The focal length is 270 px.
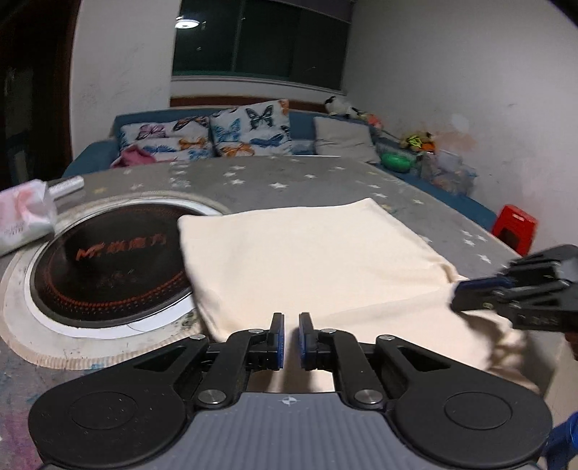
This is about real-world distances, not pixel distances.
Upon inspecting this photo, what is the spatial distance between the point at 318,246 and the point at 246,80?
8.494ft

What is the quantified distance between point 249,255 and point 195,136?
1.692 m

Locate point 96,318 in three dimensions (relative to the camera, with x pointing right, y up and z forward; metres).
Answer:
(-0.161, -0.053, 0.175)

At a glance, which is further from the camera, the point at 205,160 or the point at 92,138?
the point at 92,138

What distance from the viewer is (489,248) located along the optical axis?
37.5 centimetres

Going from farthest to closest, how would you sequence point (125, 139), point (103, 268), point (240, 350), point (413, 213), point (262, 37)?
point (262, 37)
point (125, 139)
point (413, 213)
point (103, 268)
point (240, 350)

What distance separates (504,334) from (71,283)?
42.1cm

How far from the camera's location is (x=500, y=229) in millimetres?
1413

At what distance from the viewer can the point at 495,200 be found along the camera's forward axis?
65.76 inches

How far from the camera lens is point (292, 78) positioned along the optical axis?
8.563 ft

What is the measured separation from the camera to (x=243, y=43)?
2.140 m

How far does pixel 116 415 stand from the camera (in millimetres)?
44

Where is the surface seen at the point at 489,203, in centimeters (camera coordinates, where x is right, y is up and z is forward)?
(163.6, 41.3, 172.6)

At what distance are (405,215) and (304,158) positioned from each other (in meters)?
0.344

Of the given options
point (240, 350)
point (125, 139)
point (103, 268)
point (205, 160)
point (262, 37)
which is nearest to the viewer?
point (240, 350)

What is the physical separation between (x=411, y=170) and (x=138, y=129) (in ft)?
7.186

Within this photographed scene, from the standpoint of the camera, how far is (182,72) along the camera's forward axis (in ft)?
6.697

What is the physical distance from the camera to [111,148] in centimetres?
122.5

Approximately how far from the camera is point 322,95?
2687 millimetres

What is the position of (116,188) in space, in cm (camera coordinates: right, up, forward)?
(-30.9, 11.6, 39.2)

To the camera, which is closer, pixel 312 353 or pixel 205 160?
pixel 312 353

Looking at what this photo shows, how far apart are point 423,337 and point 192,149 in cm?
176.5

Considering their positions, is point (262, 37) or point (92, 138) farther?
point (262, 37)
